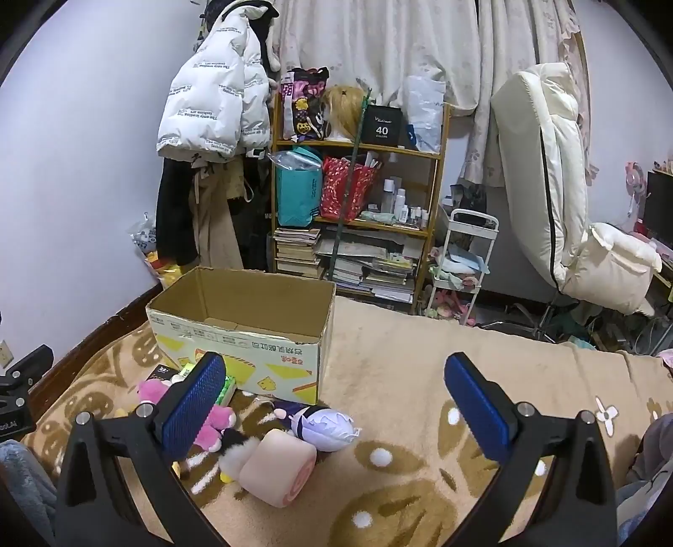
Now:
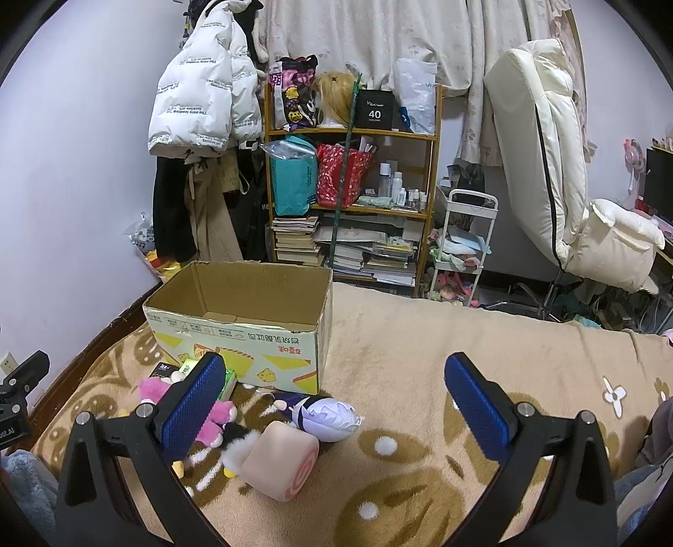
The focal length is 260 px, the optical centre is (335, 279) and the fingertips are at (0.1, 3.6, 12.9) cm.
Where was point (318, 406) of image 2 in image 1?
[318, 415]
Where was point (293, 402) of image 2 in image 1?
[293, 411]
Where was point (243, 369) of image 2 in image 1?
[244, 376]
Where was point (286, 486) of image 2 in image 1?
[284, 492]
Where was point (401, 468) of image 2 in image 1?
[396, 479]
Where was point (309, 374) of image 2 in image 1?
[310, 384]
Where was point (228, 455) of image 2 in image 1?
[226, 460]
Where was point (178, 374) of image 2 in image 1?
[178, 377]
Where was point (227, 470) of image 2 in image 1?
[223, 475]
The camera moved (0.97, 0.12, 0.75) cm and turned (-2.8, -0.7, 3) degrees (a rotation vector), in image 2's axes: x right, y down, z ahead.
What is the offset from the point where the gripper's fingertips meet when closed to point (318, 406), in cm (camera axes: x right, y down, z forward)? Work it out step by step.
Same point in image 1: (318, 415)
Lens distortion: too large to triangulate
Depth ≈ 23.7 cm
Right of the camera ≈ -1.7 cm
Down from the camera ≈ 12.6 cm
From the fingertips = (right, down, depth) - fingertips = (-1.7, 12.6, 23.7) - (0.1, 3.6, 12.9) = (-1.8, 9.0, 10.8) cm
Between the fingers? no
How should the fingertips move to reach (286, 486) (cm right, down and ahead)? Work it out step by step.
Same point in image 1: (284, 492)
Lens distortion: too large to triangulate
Depth ≈ 17.6 cm
Right of the camera ≈ -4.4 cm
Down from the camera ≈ 18.7 cm
From the fingertips = (right, down, depth) - fingertips = (-4.4, 18.7, 17.6) - (0.1, 3.6, 12.9) = (-4.5, 15.1, 4.7) cm
Between the fingers? no
